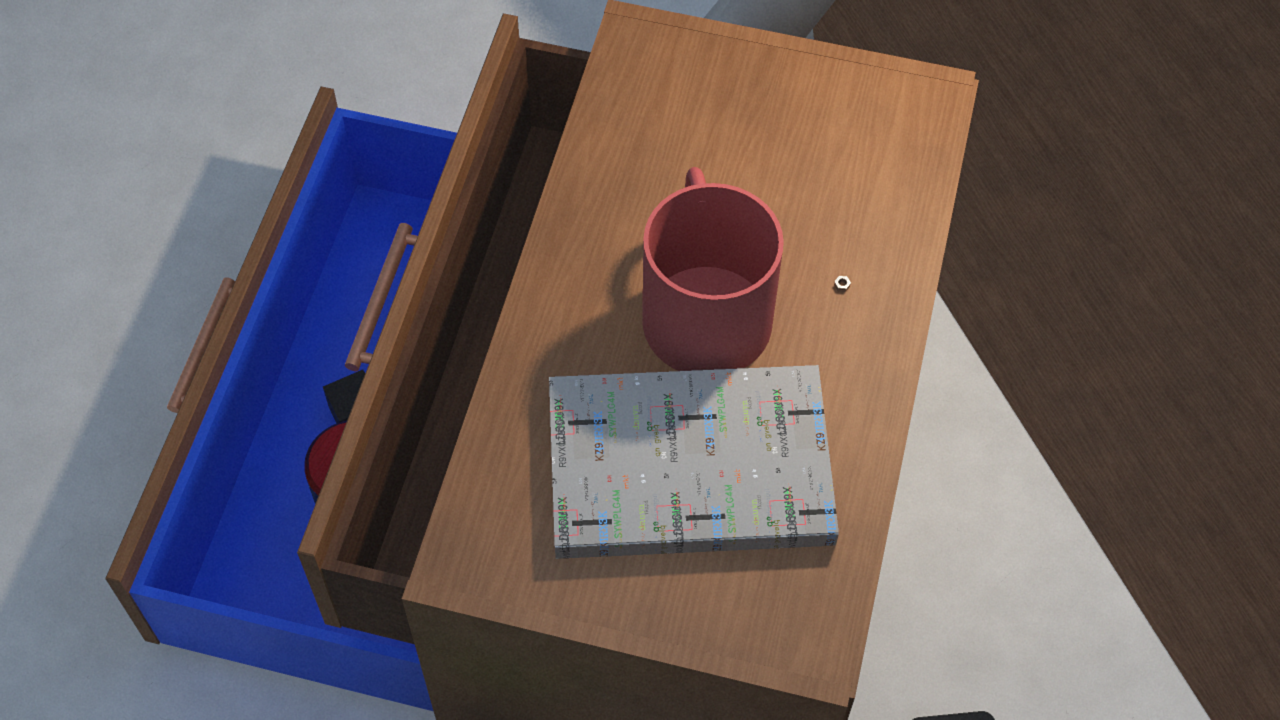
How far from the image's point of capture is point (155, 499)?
1.325 m

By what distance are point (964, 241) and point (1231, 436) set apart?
0.450 m

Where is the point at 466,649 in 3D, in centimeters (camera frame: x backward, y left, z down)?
(-116.7, 11.4, 19.0)

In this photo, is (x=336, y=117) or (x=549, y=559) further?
(x=336, y=117)

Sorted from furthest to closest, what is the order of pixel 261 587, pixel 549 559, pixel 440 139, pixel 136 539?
pixel 440 139 → pixel 261 587 → pixel 136 539 → pixel 549 559

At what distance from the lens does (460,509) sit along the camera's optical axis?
114.8 cm

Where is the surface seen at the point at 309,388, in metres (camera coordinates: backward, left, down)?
(-1.515, 0.282, 0.024)

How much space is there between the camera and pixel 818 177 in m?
1.283

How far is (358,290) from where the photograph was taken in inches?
61.60

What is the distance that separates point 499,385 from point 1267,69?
1863mm

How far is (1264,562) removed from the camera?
89.28 inches

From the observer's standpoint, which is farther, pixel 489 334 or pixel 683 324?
pixel 489 334

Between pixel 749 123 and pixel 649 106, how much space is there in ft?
0.246

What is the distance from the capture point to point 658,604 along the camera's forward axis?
111.6cm

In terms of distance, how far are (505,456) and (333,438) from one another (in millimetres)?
248

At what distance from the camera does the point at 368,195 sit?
1.616m

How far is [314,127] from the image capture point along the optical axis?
149.9cm
